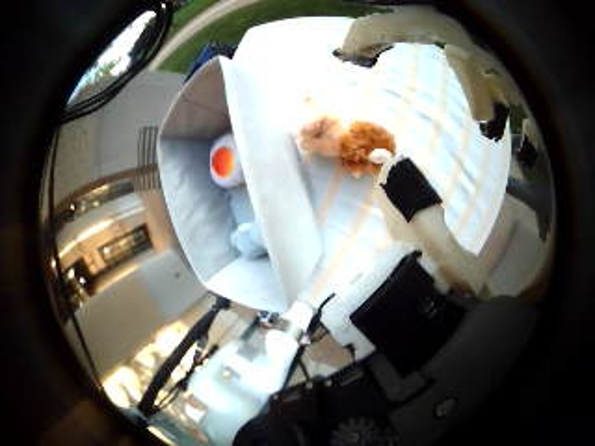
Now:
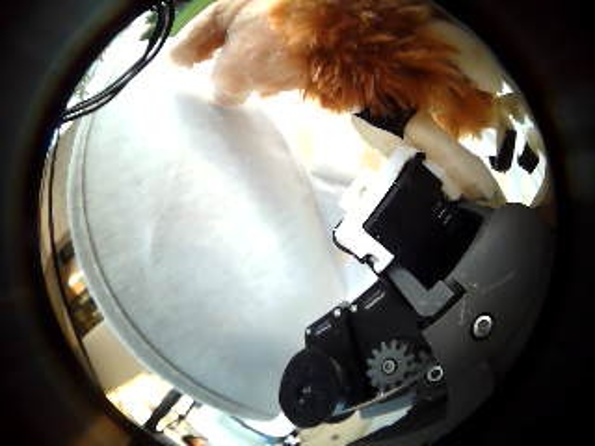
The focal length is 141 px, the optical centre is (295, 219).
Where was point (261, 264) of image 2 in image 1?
[293, 206]
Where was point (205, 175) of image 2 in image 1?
[280, 168]
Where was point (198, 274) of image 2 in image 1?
[279, 200]
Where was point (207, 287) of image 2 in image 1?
[281, 206]
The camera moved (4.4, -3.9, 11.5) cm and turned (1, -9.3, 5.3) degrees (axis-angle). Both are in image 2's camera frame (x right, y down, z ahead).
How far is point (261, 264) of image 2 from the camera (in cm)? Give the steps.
Same point in image 1: (293, 206)
Lens distortion: small
Corrected for the turn = (293, 206) rotated by (-1, 9.3, -5.3) degrees = (315, 208)
Parallax in y = 208 − 264 = -56 px
Pixels from centre = 208 − 219 = -11 px
Depth = (focal length × move down − pixels from centre × move ahead) ÷ parallax = (141 × (-3.9) − (-11) × 11.5) ÷ (-56) = (-549.9 − (-126.5)) ÷ (-56) = -423.4 ÷ (-56) = 7.6 cm
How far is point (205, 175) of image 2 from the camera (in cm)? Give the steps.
Same point in image 1: (280, 168)
Lens distortion: too large to triangulate
Depth ≈ 5.7 cm
